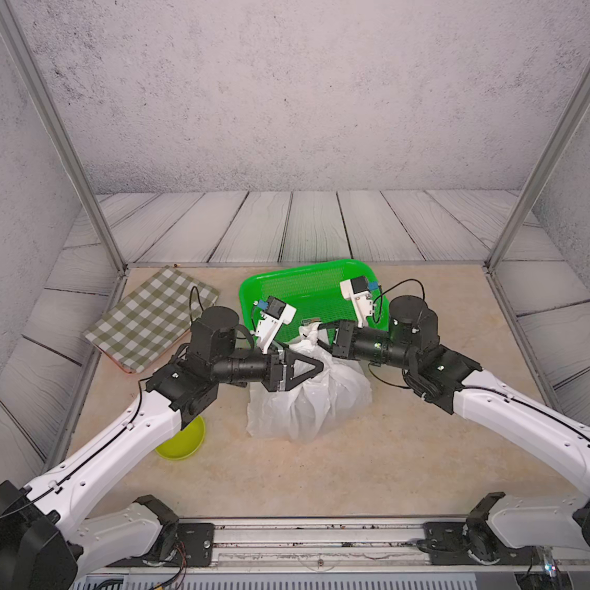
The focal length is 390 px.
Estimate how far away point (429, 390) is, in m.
0.568
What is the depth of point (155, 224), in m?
1.163
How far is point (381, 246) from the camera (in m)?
1.231
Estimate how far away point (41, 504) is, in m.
0.411
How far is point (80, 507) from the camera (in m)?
0.424
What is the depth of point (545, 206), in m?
1.028
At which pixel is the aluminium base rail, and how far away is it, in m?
(393, 545), 0.759 m
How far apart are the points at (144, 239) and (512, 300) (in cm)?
113.4
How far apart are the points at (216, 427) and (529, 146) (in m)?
1.022
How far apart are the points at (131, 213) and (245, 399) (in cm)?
64.3
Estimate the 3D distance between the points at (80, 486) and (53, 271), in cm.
64.4
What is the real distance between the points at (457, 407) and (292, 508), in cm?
43.3
